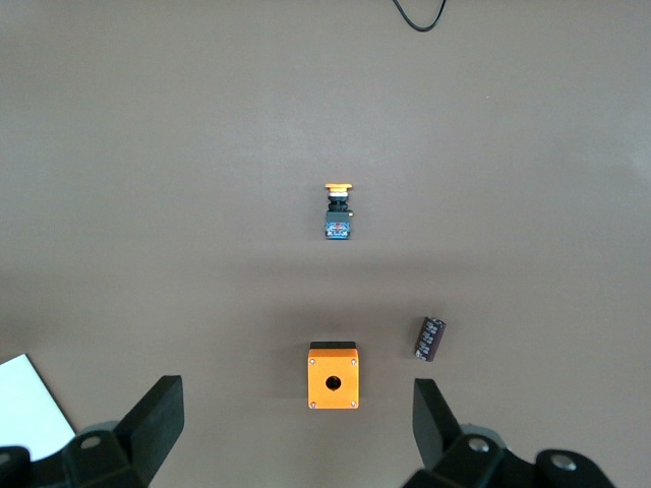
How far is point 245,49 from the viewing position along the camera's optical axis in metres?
0.56

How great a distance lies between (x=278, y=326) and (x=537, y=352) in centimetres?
41.1

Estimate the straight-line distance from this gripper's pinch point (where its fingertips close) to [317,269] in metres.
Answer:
0.44

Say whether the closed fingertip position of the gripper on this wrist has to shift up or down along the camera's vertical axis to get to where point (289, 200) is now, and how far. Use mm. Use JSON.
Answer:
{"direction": "up", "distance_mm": 127}

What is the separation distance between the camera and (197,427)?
2.098 ft

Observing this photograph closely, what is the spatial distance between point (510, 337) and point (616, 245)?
0.696ft

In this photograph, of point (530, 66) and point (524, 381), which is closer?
point (530, 66)

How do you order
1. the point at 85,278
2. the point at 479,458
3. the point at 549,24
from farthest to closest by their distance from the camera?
the point at 85,278 → the point at 549,24 → the point at 479,458

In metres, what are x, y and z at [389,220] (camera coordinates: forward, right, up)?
(0.593, 0.092, 0.038)

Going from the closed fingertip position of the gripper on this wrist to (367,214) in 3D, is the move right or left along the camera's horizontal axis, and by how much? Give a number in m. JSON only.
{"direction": "right", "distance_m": 0.070}

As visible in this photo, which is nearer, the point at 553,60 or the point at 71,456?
the point at 71,456

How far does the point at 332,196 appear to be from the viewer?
1.850 feet

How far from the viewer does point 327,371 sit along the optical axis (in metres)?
0.56

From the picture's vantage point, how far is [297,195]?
589mm

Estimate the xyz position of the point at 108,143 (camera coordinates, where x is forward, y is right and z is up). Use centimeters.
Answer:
(58.3, -32.8, 15.2)

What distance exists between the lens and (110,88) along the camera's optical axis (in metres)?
0.57

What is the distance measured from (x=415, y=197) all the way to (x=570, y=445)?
482 mm

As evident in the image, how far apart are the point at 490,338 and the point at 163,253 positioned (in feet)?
1.72

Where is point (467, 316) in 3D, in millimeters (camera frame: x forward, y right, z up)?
(611, 217, -111)

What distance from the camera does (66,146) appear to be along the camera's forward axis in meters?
0.58

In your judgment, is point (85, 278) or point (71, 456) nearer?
point (71, 456)

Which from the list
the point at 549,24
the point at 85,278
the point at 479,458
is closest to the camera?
the point at 479,458

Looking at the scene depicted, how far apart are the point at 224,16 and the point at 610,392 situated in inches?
32.56

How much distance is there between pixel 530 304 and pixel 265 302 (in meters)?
0.41

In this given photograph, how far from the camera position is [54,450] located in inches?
23.83

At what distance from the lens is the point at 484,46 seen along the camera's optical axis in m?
0.56

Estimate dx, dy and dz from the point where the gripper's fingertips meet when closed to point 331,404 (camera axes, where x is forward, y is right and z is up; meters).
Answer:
(0.401, 0.015, -0.168)
